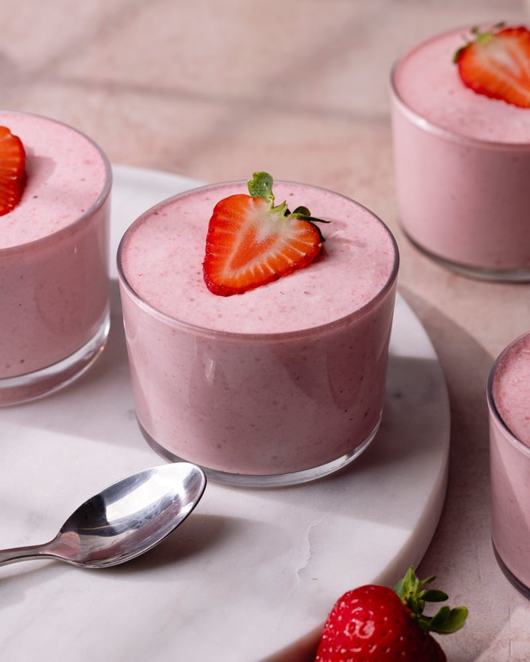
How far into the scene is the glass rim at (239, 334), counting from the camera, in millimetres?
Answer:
About 430 mm from the camera.
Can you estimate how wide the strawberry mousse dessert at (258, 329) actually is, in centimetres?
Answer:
8.0 cm
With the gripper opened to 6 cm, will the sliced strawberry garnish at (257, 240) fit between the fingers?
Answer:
Yep
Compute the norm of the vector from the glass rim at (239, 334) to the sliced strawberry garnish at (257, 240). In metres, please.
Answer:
Estimated: 0.041 m.
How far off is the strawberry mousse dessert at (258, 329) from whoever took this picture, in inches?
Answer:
Roughly 17.1 in from the viewpoint.
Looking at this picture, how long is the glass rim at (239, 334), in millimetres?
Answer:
around 79 mm
